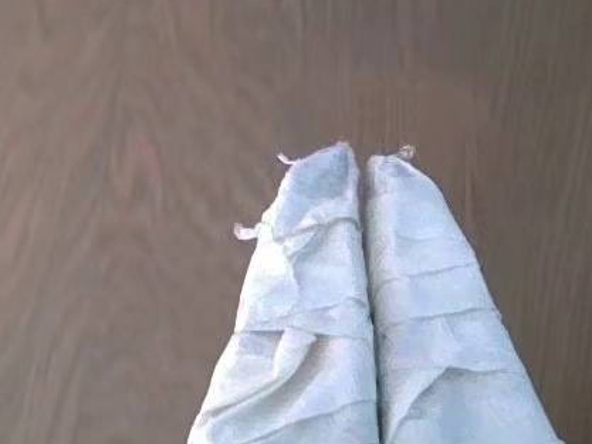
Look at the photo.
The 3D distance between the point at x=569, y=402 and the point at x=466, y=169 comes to 0.182 m.
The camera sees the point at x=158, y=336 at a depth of 0.672 m.
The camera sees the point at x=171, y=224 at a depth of 0.678 m.
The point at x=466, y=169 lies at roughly 0.681 m from the camera.
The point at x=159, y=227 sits 0.678 m from the camera.
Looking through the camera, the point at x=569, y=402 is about 0.668 m away.
